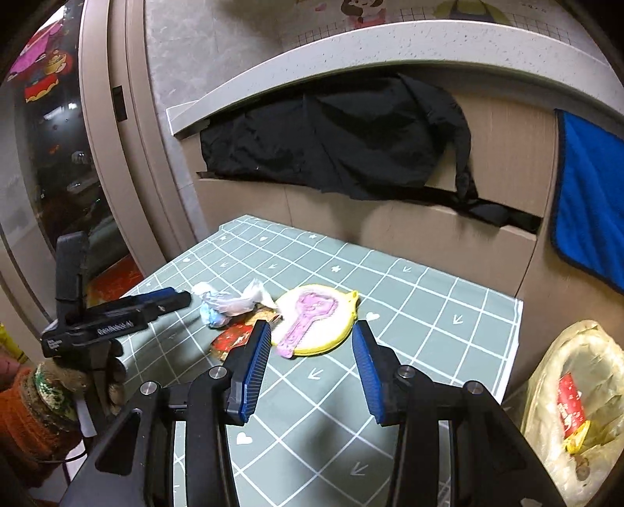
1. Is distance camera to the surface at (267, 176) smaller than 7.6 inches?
no
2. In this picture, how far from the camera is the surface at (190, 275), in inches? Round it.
The depth of the surface at (190, 275) is 16 inches.
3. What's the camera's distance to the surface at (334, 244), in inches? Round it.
The camera sees the surface at (334, 244) at a depth of 16 inches.
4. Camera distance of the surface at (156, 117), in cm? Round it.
The surface at (156, 117) has a depth from the camera of 57 centimetres.
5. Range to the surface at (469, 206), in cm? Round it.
The surface at (469, 206) has a depth from the camera of 24 centimetres.
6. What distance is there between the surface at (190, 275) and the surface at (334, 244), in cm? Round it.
distance from the surface at (190, 275) to the surface at (334, 244) is roughly 27 centimetres
